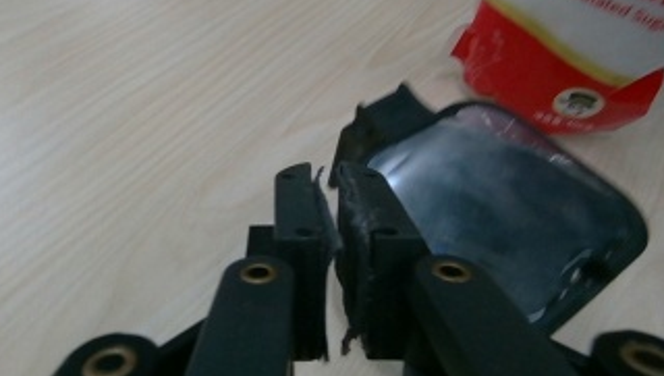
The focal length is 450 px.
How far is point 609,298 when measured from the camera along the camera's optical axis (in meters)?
0.226

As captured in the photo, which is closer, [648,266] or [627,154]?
[648,266]

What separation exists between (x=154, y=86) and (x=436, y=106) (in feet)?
0.604

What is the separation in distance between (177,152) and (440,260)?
209mm

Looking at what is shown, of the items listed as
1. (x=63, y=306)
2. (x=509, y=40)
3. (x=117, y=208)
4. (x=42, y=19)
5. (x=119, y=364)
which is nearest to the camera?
(x=119, y=364)

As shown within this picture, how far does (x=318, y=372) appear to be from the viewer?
19.3 cm

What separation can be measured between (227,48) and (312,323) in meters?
0.270

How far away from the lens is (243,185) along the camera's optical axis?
0.245m

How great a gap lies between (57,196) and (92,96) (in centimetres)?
7.8

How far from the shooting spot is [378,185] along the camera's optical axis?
0.347 ft

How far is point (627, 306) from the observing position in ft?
0.734

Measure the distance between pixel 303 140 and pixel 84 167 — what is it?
127 millimetres

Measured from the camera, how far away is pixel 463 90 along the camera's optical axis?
304 millimetres

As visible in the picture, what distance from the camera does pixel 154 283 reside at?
0.683 feet

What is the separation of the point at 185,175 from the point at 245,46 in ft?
0.392

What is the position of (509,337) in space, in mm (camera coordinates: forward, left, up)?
(62, -23, -19)

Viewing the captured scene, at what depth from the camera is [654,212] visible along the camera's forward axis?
25.8 centimetres

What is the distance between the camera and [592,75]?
23.5cm

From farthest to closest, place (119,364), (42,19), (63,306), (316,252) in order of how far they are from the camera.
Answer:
(42,19) → (63,306) → (316,252) → (119,364)

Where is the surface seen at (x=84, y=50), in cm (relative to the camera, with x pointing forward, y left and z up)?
(30.0, 17.6, 9.7)

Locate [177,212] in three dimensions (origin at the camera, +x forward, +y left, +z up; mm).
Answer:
(231, 82, -13)

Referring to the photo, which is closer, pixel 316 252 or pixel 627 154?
pixel 316 252

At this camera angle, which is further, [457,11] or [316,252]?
[457,11]
